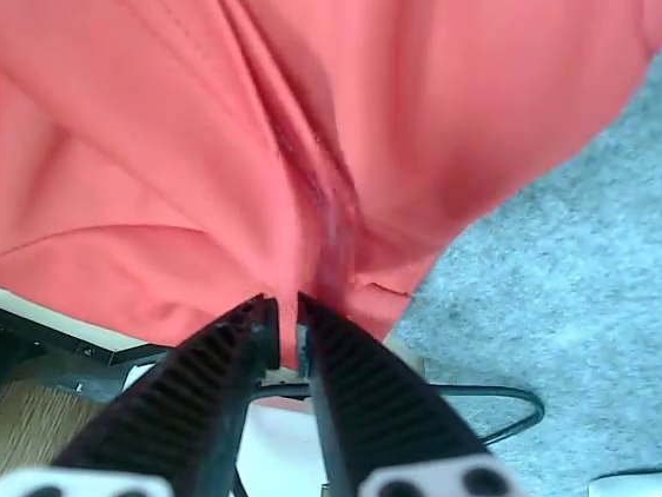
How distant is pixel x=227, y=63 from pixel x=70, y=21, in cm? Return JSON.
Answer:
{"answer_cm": 3.1}
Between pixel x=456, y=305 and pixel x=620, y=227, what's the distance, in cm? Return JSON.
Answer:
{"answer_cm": 5.1}
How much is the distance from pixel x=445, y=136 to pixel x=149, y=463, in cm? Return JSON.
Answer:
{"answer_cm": 7.9}
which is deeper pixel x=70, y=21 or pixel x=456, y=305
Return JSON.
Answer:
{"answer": "pixel x=456, y=305"}
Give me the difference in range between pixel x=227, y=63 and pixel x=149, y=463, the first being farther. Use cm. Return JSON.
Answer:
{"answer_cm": 2.6}
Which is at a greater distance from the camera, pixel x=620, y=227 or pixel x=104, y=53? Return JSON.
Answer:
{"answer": "pixel x=620, y=227"}
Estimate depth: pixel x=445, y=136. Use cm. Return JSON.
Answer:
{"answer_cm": 10.7}
